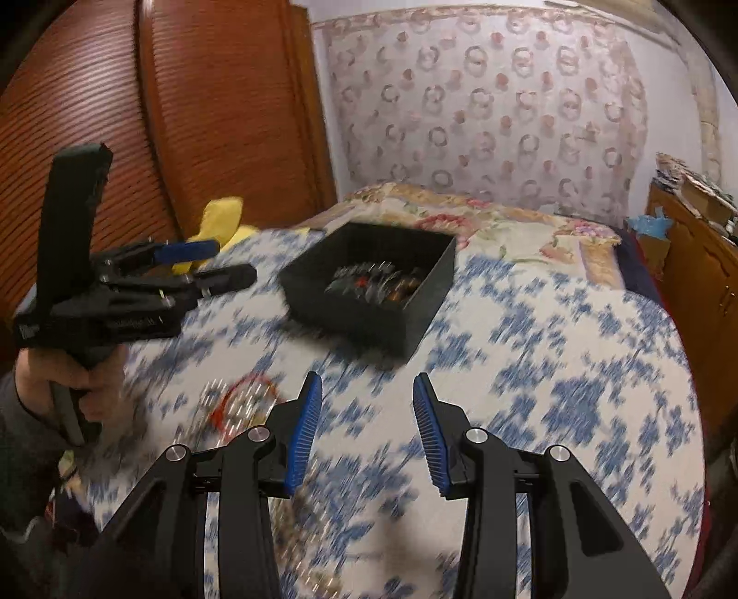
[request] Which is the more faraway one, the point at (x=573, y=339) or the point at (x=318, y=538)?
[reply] The point at (x=573, y=339), it's more distant.
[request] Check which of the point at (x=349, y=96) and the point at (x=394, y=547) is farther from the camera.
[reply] The point at (x=349, y=96).
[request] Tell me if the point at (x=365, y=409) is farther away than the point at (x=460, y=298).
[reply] no
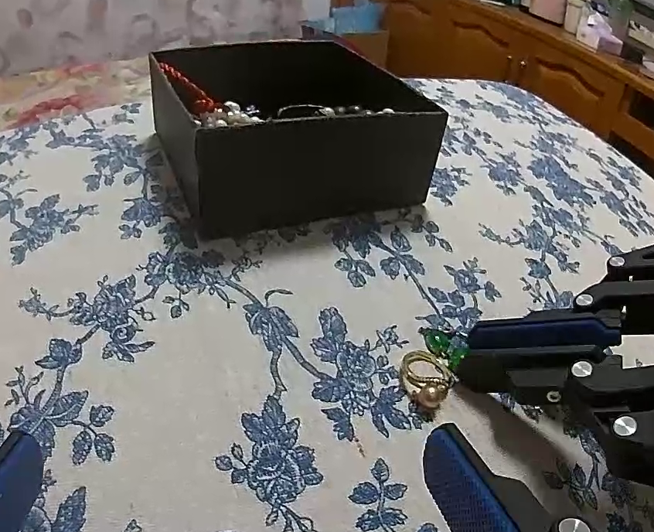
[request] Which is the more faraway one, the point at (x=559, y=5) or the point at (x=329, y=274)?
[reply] The point at (x=559, y=5), it's more distant.
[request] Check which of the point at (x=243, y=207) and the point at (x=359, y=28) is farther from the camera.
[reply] The point at (x=359, y=28).
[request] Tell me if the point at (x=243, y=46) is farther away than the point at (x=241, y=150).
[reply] yes
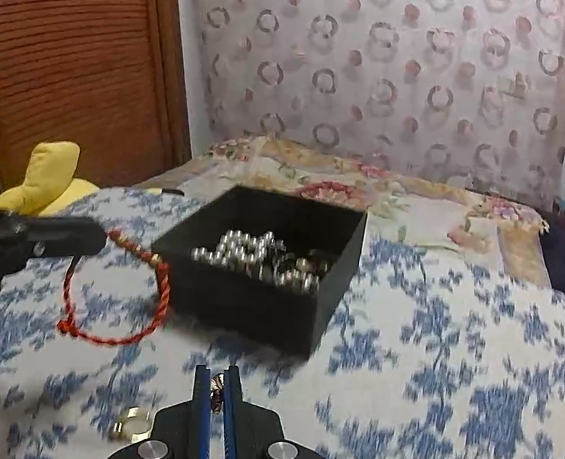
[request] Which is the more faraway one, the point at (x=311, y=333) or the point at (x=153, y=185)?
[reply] The point at (x=153, y=185), it's more distant.
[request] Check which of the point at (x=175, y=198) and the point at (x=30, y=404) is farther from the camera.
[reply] The point at (x=175, y=198).
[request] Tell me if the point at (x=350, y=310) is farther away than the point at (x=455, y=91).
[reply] no
